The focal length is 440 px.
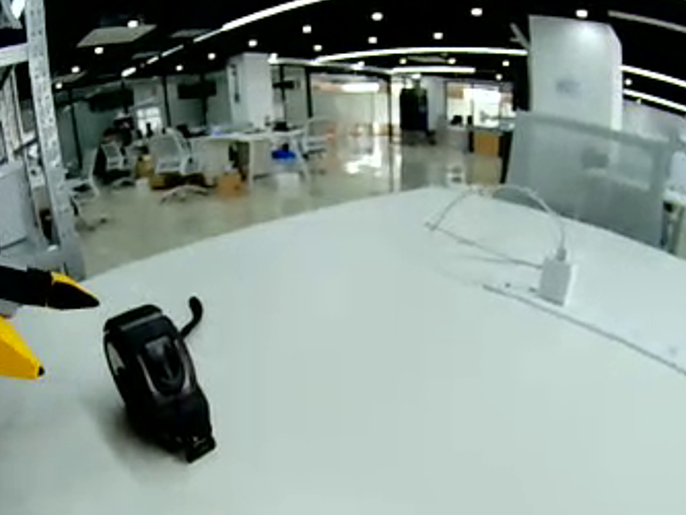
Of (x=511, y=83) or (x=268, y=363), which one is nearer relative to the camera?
(x=268, y=363)

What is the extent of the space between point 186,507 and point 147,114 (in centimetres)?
584.2

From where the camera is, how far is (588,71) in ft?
12.844

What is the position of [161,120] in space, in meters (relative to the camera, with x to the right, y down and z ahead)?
(-2.235, -1.888, 5.175)

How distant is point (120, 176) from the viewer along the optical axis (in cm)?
480.6

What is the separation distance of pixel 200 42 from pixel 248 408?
599.5 centimetres

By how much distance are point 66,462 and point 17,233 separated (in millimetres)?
1075

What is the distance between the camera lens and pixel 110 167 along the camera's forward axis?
15.540 feet

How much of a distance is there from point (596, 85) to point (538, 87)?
2.213ft

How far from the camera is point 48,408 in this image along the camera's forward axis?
0.288 meters

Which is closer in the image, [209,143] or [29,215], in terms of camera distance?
[29,215]

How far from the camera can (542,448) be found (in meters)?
0.269

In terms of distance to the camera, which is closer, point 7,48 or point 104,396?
point 104,396

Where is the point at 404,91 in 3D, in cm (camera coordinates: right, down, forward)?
(91.8, -234.2, 580.1)

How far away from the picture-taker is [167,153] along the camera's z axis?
4517mm

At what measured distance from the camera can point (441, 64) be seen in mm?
5601

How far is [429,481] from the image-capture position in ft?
0.792

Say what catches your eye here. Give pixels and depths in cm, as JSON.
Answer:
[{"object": "tape measure", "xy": [161, 375], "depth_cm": 24.7}]
